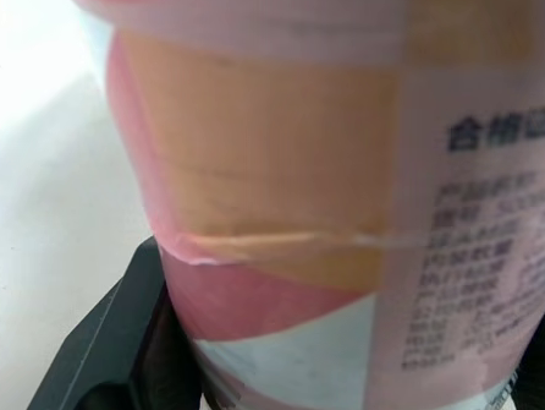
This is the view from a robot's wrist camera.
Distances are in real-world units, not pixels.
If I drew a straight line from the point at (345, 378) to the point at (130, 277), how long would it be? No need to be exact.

3 cm

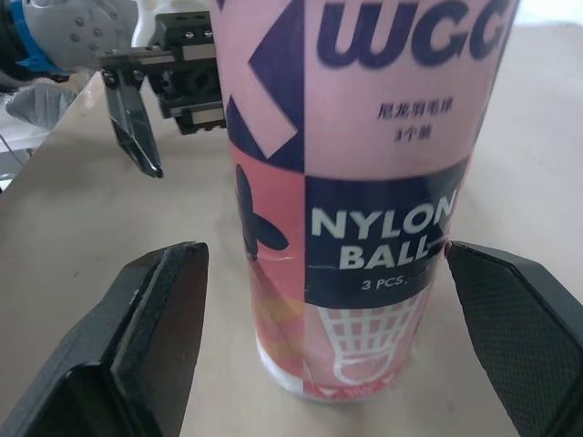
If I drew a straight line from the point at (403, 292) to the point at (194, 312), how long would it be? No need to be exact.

5 cm

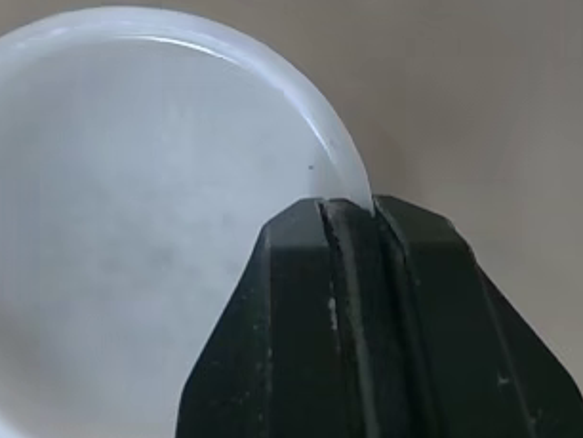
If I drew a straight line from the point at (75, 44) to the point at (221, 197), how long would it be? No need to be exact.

3 cm

